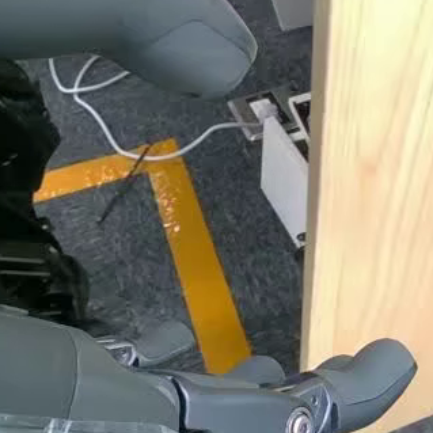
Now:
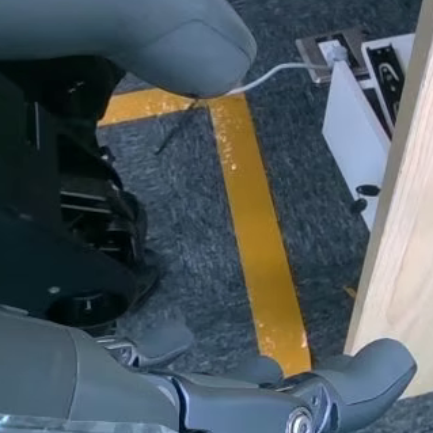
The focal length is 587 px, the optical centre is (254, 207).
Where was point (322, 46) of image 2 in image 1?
[253, 105]
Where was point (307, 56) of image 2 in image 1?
[240, 115]
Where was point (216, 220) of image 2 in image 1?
[163, 283]
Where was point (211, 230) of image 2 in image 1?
[159, 293]
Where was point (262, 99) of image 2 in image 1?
[199, 161]
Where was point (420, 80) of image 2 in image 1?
[322, 116]
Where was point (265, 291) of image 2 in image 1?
[219, 348]
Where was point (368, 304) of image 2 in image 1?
[313, 343]
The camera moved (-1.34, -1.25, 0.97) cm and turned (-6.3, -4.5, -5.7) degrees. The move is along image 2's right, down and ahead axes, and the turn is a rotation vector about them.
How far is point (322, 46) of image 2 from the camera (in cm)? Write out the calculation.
Same point in image 1: (253, 105)
Lens distortion: small
Without the rotation = (253, 105) rotated by (6.3, 4.5, 5.7) degrees = (313, 39)
Shift in x = 313 - 322 = -9 px, too small to triangulate
Estimated depth: about 95.8 cm
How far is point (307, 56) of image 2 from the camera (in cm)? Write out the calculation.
Same point in image 1: (240, 115)
Lens distortion: small
Without the rotation = (240, 115) rotated by (6.3, 4.5, 5.7) degrees = (299, 49)
Shift in x = 299 - 307 = -8 px, too small to triangulate
Estimated depth: about 94.7 cm
